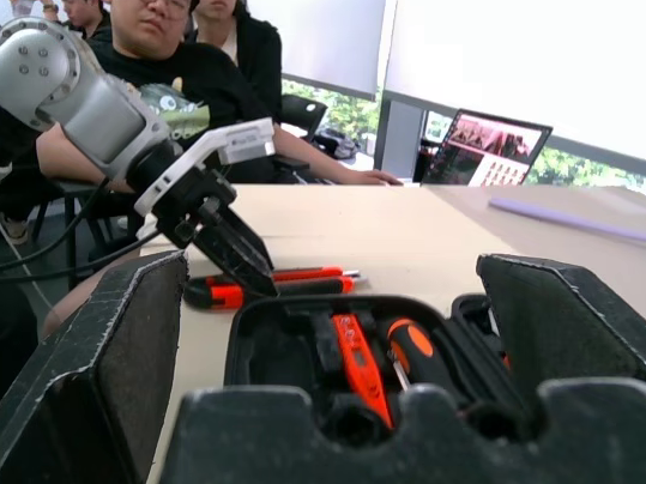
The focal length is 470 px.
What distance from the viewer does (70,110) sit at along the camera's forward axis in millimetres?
289

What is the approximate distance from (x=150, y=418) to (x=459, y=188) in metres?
0.699

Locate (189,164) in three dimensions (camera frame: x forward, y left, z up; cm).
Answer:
(30.5, 8.6, 5.0)

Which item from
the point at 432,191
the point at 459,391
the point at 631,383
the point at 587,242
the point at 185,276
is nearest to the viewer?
the point at 631,383

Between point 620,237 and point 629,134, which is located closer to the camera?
point 620,237

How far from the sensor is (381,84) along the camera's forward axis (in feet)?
4.826

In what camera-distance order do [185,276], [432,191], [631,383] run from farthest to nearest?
[432,191] → [185,276] → [631,383]

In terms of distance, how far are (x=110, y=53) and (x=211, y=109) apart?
0.222 metres

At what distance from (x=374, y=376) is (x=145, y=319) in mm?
217

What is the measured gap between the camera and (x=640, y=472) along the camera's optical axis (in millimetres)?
44

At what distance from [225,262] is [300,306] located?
0.059 metres

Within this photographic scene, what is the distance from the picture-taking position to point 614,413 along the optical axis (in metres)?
0.050

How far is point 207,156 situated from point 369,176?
2.585 ft

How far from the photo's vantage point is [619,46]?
83.8cm

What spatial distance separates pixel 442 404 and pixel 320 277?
0.330 m

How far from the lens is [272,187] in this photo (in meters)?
0.693

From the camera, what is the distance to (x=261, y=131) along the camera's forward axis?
1.040 feet

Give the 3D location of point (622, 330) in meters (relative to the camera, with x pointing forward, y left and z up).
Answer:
(0.063, -0.040, -0.012)

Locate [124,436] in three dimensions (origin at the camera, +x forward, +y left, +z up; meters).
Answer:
(0.061, 0.027, -0.026)

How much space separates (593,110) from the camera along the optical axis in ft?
2.857

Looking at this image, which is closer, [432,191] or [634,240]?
[634,240]

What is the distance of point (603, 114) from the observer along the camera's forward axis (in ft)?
2.814
